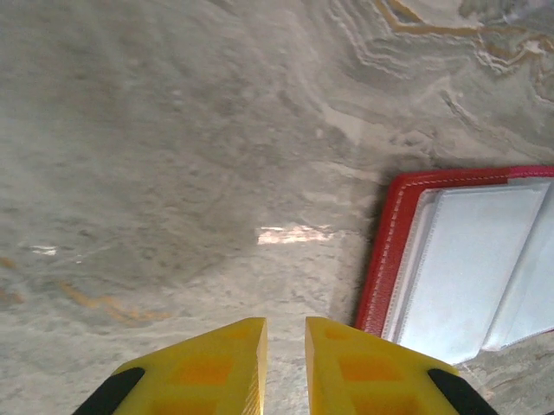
Q1. Please check if the fingers are aligned to the red card holder at [409, 186] within 3.6 centimeters. (Y/N)
A1. N.

Q2. find the forward offset of the red card holder at [409, 186] from the fingertips along the approach axis
(Unit: cm)
A2. Roughly 3.6 centimeters.

